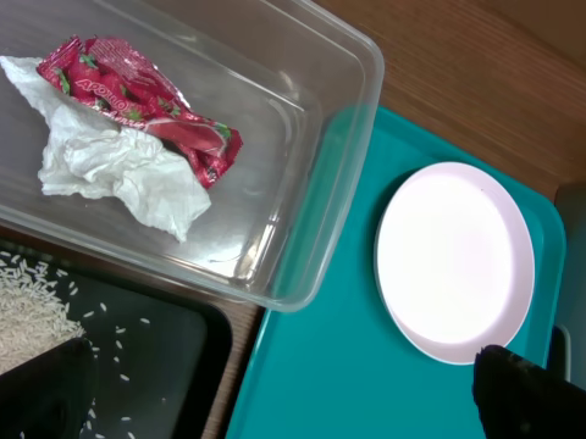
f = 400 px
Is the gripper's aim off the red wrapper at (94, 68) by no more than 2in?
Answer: no
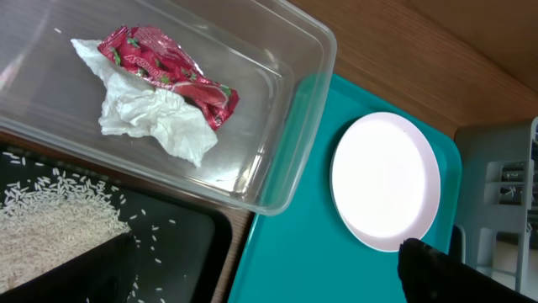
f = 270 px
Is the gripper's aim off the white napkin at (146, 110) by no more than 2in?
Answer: no
